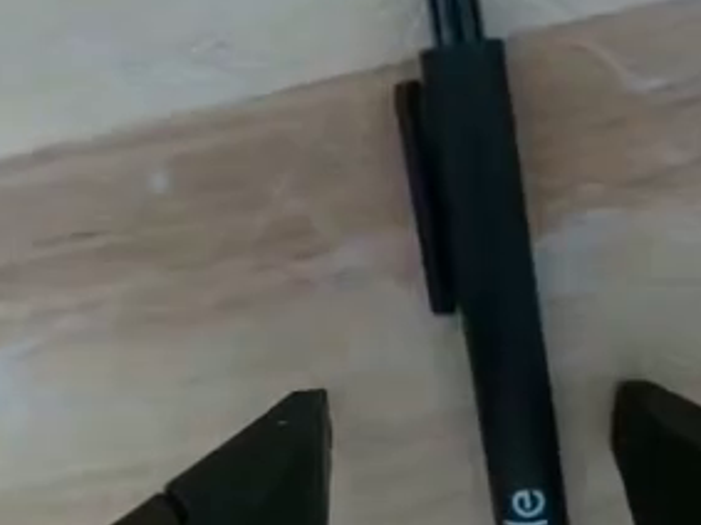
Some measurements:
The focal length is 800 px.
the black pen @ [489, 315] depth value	3 inches.
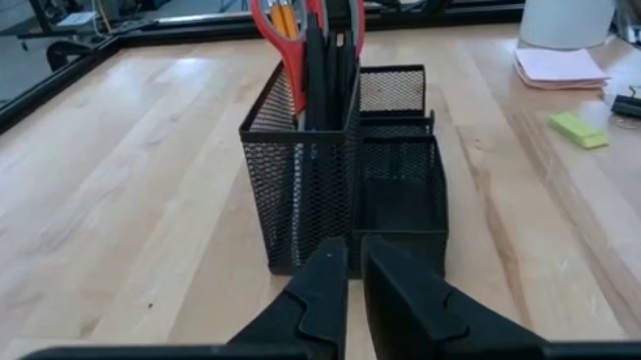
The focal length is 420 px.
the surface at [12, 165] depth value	16 inches.
